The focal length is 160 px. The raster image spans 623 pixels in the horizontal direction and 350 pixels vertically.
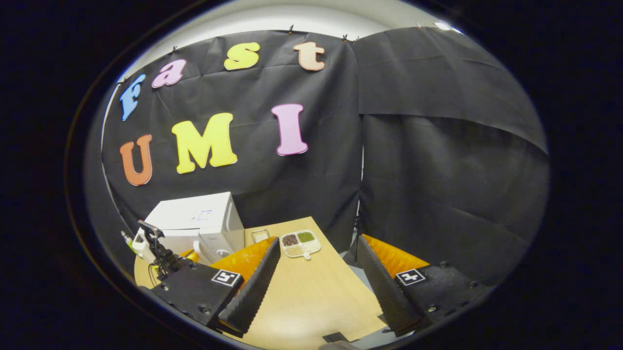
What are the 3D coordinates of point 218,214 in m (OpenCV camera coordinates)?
(-0.330, 0.142, 0.463)

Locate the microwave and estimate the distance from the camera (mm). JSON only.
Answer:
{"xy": [194, 223], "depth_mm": 388}

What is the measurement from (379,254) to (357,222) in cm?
114.3

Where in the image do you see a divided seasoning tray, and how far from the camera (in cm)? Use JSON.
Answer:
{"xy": [300, 243], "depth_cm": 61.3}

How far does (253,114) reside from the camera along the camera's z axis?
67.4cm

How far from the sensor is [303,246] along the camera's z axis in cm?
59.6

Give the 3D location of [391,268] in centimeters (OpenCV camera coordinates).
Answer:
(5.4, 6.9, 8.0)

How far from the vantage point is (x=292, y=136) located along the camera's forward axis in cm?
77.2

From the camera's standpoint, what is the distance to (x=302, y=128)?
2.535 ft

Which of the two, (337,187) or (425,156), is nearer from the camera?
(425,156)

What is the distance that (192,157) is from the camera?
61.8cm

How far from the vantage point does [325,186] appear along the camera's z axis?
93.5cm

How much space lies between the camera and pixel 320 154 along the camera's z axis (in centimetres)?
86.2

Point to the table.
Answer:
(312,301)

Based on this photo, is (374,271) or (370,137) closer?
(374,271)

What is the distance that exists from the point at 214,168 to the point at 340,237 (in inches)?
41.39

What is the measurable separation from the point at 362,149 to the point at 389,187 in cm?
33.1

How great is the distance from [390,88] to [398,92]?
0.196ft

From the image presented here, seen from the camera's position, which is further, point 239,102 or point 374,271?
point 239,102

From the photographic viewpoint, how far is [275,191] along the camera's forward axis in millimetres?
836
